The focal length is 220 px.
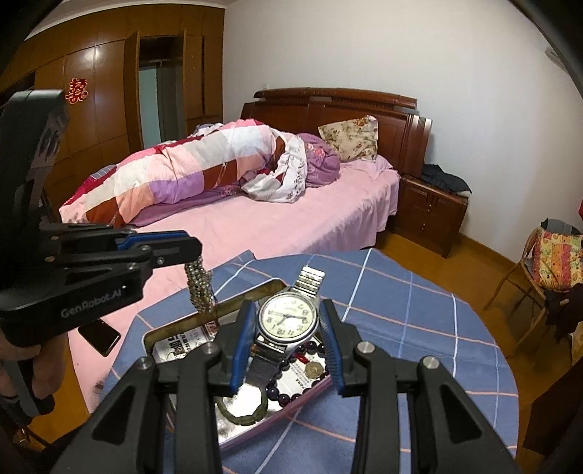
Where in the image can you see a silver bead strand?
(199, 288)

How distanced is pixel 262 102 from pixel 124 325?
8.039 ft

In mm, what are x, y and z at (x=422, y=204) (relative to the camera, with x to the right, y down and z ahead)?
(960, -313, 1322)

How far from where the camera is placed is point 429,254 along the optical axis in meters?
1.38

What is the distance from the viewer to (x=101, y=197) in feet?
2.13

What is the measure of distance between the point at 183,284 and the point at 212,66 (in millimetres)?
3112

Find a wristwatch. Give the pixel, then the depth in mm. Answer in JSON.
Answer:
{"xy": [288, 317], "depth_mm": 119}

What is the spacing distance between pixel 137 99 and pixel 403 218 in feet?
8.97

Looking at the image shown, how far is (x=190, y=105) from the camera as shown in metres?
2.24

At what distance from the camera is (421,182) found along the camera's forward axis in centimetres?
131.2

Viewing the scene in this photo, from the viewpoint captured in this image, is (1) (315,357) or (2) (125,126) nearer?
(1) (315,357)

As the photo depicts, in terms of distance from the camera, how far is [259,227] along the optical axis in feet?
2.51

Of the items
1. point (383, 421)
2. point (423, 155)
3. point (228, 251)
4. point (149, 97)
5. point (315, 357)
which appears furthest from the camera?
point (149, 97)

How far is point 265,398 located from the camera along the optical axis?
0.20 meters

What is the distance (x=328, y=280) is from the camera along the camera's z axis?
34.6cm

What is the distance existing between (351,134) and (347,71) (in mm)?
747

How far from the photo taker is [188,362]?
0.210 ft

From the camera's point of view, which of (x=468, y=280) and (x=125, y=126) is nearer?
(x=468, y=280)

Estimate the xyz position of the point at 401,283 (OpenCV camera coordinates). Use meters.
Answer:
(0.197, 0.058, 0.336)
